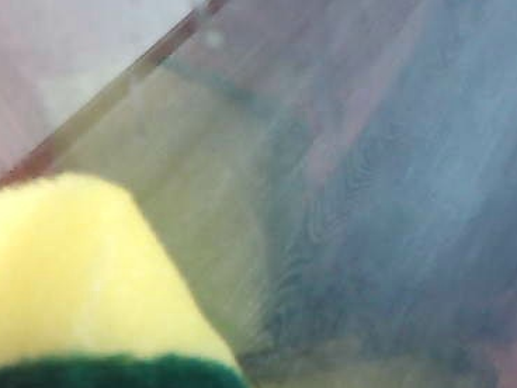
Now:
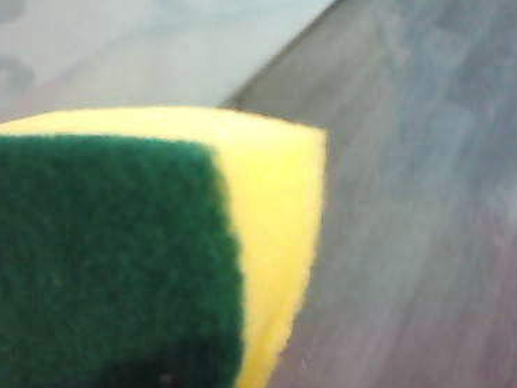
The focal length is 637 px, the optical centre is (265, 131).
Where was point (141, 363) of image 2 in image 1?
on the gripper
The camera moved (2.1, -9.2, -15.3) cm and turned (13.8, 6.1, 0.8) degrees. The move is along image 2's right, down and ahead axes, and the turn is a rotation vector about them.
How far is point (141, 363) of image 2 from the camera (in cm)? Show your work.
In image 1: it moves with the camera, so can't triangulate
Depth by eye ≈ 9.7 cm
